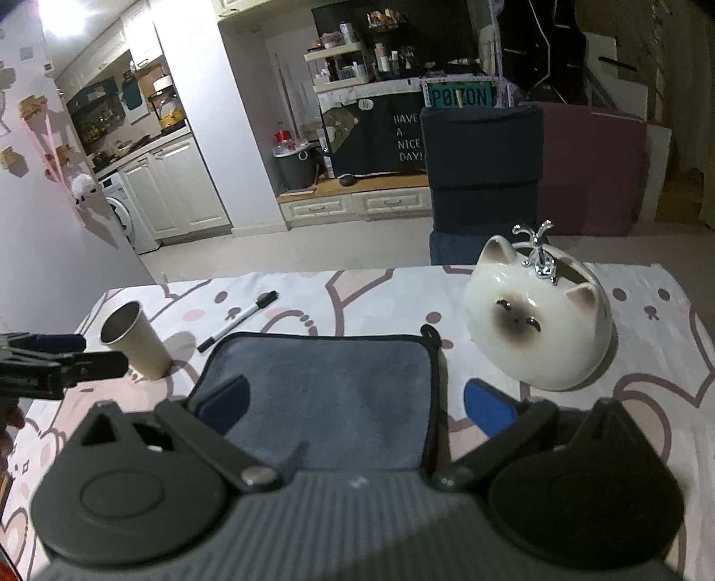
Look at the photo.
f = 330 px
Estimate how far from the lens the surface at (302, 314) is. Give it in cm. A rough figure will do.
46 cm
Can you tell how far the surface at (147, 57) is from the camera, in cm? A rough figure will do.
138 cm
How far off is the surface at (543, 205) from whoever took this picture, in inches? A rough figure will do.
60 in
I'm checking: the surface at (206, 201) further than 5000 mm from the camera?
no
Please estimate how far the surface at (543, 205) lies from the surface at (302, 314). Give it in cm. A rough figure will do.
161 cm
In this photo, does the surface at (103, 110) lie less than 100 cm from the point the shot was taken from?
no
